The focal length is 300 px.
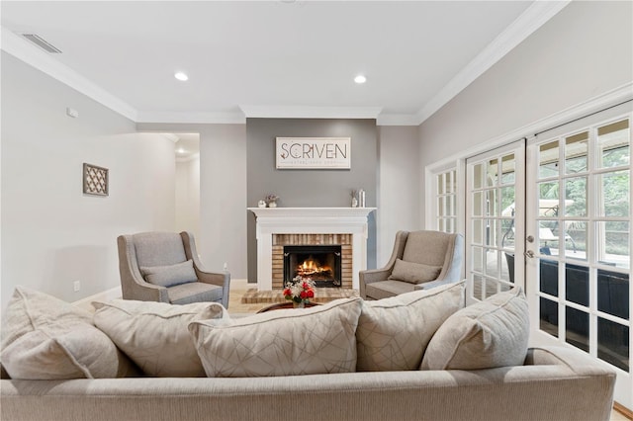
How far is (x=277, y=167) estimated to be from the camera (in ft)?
14.4

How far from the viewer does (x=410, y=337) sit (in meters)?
0.96

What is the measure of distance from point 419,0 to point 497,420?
2.52 metres

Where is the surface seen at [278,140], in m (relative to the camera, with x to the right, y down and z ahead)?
(-0.56, -1.02, 4.36)

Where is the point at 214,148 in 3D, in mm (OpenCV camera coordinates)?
(-1584, -956, 4605)

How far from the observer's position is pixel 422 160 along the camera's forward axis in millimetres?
4578

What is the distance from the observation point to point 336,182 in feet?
14.6

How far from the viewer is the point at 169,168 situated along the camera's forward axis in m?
5.79

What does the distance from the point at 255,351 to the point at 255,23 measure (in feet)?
8.20

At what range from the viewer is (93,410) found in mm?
774

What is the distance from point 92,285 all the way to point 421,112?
5.00 m

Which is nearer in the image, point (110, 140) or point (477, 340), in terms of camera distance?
point (477, 340)

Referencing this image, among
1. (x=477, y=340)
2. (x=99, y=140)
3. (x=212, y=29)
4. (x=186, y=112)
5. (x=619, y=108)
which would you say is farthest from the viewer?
(x=186, y=112)

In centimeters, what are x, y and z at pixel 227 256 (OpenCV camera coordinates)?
(-138, 71, 462)

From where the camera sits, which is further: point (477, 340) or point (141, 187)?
point (141, 187)

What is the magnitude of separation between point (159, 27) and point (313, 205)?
2730mm

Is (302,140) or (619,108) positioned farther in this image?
(302,140)

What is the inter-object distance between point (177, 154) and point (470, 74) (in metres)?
6.17

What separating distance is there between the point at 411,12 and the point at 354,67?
2.97ft

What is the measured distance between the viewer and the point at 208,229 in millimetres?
4629

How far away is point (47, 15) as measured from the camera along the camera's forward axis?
7.62ft

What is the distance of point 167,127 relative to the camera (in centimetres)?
454

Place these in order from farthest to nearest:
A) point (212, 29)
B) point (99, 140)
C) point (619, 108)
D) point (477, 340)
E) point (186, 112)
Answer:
point (186, 112) → point (99, 140) → point (212, 29) → point (619, 108) → point (477, 340)
